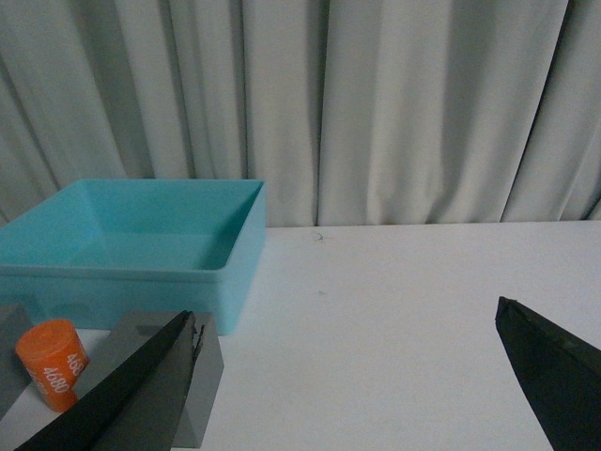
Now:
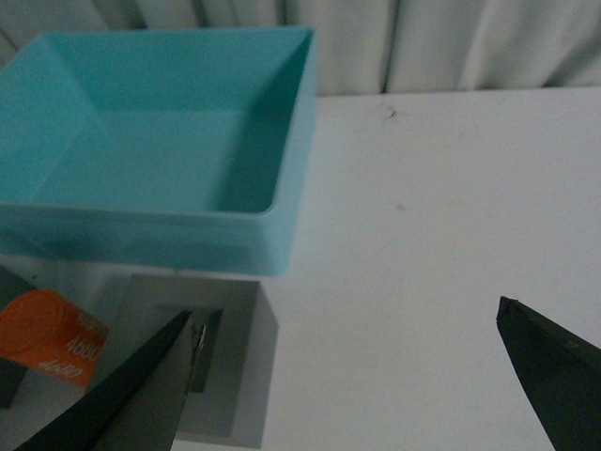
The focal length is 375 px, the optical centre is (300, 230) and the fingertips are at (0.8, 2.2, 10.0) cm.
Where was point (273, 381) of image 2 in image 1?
[216, 402]
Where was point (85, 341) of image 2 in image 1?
[79, 361]
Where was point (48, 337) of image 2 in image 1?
[59, 346]
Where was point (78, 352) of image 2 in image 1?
[72, 368]
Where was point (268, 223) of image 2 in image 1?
[223, 277]
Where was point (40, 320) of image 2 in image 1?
[56, 336]
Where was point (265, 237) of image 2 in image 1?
[220, 290]
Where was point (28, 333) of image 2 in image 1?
[48, 342]
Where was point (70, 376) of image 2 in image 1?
[59, 392]
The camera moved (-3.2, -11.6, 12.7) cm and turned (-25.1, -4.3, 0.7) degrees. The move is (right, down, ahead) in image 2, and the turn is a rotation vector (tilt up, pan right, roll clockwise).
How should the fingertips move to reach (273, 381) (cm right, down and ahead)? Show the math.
In image 1: (216, 402)
Lens distortion: small
Without the rotation = (216, 402) rotated by (25.1, 4.3, -0.7) degrees = (253, 227)
Disparity in y = 227 - 381 = -154 px
Pixels from centre = 227 - 230 = -3 px
Depth = (focal length * move down - pixels from centre * move ahead) / disparity = (375 * (-11.6) - (-3) * 12.7) / (-154) = (-4350 - (-38.1)) / (-154) = -4311.9 / (-154) = 28.0 cm
Right of the camera = (x - centre x) * depth / focal length = (273 - 300) * 28.0 / 375 = -2.0 cm
Down from the camera = (y - centre y) * depth / focal length = (381 - 230) * 28.0 / 375 = 11.3 cm
From the fingertips = (right, down, depth) - fingertips = (-2.0, 11.3, 28.0) - (0.8, 2.2, 10.0) = (-2.8, 9.1, 18.0) cm
Between the fingers? no
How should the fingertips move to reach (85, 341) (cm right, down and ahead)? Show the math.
In image 1: (79, 361)
Lens distortion: small
Without the rotation = (79, 361) rotated by (25.1, 4.3, -0.7) degrees = (126, 192)
Disparity in y = 192 - 341 = -149 px
Pixels from centre = 192 - 230 = -38 px
Depth = (focal length * move down - pixels from centre * move ahead) / disparity = (375 * (-11.6) - (-38) * 12.7) / (-149) = (-4350 - (-482.6)) / (-149) = -3867.4 / (-149) = 26.0 cm
Right of the camera ~ -15.1 cm
Down from the camera ~ 7.8 cm
From the fingertips = (right, down, depth) - fingertips = (-15.1, 7.8, 26.0) - (0.8, 2.2, 10.0) = (-15.9, 5.6, 16.0) cm
Between the fingers? no
